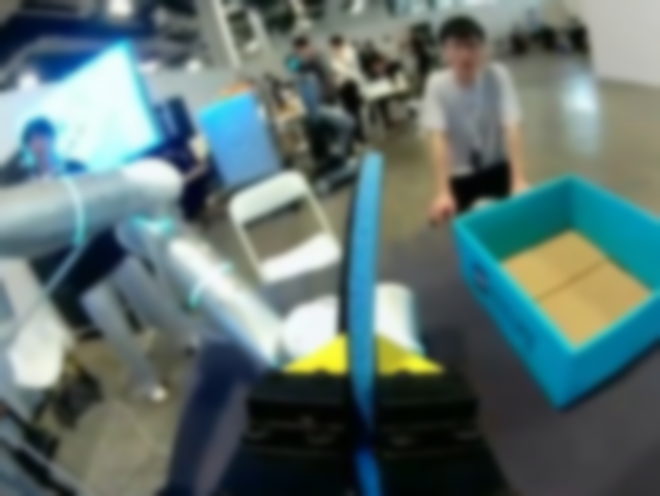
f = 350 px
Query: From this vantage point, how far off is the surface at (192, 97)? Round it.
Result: Somewhere near 5.1 meters.
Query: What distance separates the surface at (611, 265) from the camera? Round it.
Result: It's roughly 0.5 meters from the lens.
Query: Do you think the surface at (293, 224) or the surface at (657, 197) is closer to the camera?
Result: The surface at (657, 197), it seems.
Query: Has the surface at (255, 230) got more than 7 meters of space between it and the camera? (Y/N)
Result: N
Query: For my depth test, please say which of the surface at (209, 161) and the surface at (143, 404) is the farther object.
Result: It's the surface at (209, 161).
